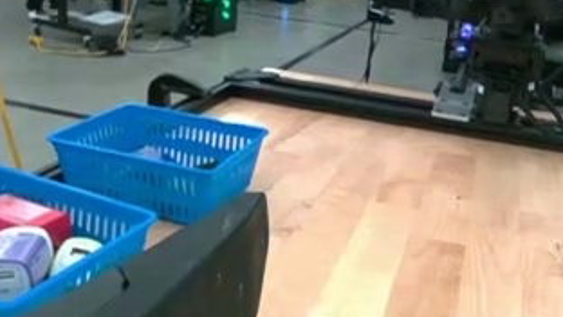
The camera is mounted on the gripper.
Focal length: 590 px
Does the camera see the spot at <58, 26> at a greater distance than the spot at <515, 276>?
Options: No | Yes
Yes
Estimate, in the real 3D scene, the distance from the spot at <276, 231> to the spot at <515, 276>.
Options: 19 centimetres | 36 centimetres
19 centimetres
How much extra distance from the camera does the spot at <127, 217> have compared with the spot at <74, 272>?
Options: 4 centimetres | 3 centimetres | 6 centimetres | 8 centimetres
6 centimetres
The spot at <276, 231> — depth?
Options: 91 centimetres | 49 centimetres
49 centimetres
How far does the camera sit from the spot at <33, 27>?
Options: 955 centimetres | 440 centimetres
440 centimetres
